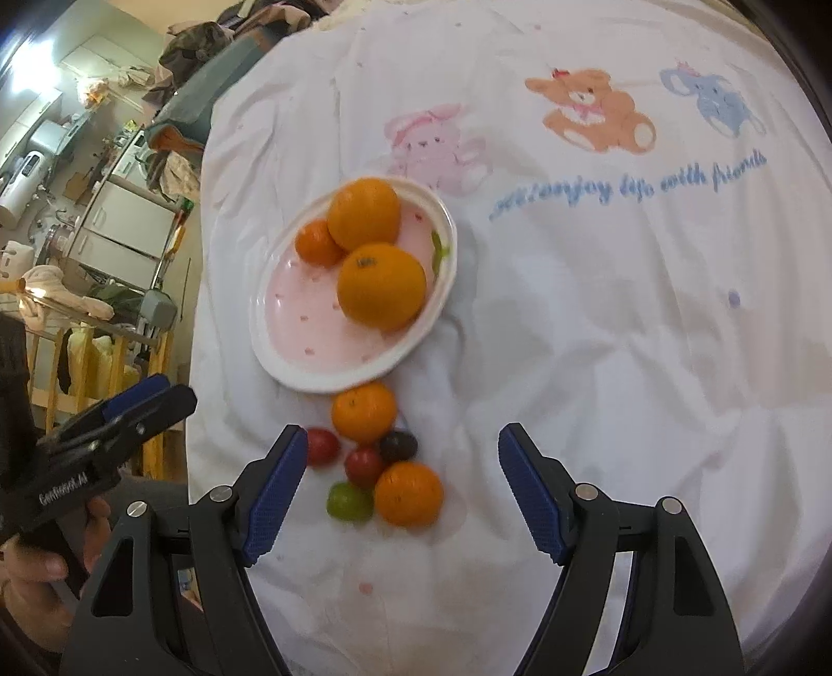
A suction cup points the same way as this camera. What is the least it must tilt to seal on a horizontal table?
about 27°

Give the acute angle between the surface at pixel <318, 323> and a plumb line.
about 83°

